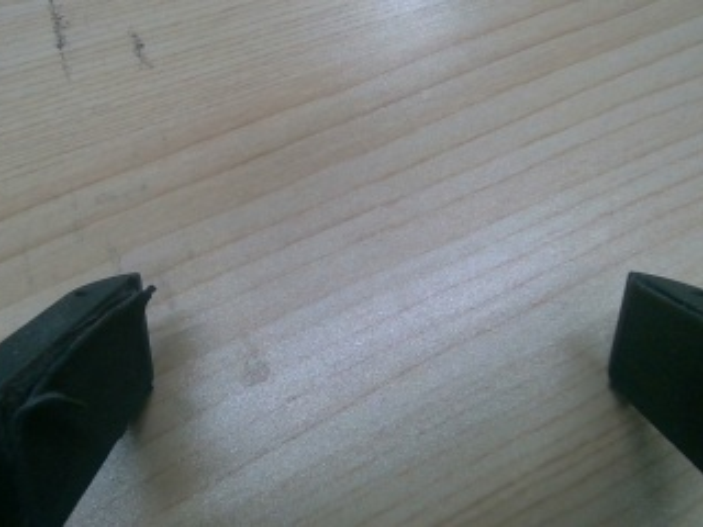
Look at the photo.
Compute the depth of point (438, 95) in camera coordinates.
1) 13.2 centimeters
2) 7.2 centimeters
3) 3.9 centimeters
1)
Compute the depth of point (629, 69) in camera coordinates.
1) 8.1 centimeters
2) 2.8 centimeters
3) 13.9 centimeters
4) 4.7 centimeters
3)
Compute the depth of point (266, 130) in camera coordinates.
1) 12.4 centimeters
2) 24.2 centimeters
1)
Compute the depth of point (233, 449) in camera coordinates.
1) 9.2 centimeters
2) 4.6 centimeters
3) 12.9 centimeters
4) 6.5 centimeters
1)
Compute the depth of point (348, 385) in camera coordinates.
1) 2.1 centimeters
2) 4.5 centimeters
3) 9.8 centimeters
3)
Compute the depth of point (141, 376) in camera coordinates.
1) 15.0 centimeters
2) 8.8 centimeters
2)
